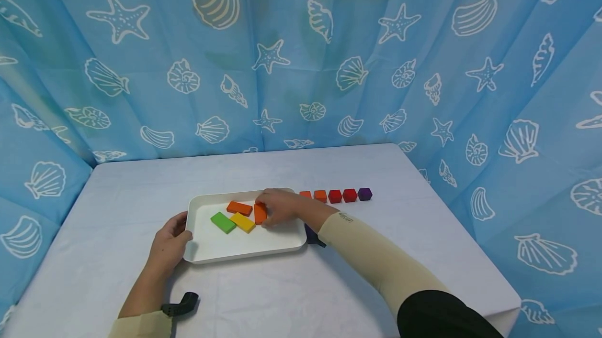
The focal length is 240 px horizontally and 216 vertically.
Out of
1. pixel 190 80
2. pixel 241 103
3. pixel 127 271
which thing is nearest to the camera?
pixel 127 271

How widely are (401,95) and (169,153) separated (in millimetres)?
755

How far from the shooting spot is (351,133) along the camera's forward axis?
0.820 m

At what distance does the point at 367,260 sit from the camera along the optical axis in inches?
15.79

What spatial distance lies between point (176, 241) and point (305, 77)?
530mm

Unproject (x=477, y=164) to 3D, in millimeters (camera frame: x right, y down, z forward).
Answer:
(472, -13, 645)

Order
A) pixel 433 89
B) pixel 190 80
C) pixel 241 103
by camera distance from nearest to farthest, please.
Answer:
pixel 190 80, pixel 241 103, pixel 433 89

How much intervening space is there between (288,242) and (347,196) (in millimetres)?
224

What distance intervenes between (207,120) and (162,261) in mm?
418

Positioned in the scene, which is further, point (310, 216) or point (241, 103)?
point (241, 103)

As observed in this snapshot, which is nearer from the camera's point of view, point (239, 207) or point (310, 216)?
point (310, 216)

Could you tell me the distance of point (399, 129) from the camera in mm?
869

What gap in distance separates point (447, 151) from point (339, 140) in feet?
1.130

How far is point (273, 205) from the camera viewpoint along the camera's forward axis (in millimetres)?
557

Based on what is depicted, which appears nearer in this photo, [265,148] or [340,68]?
[340,68]

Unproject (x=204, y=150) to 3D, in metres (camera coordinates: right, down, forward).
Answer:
(-0.312, -0.068, 0.762)

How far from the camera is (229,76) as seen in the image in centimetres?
59.4

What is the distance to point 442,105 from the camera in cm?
75.7

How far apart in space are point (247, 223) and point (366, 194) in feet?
1.115

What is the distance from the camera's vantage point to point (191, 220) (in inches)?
23.14

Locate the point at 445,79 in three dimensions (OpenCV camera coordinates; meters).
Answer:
(0.431, -0.295, 0.717)

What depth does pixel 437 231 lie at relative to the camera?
638 mm

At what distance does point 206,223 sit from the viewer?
579 mm
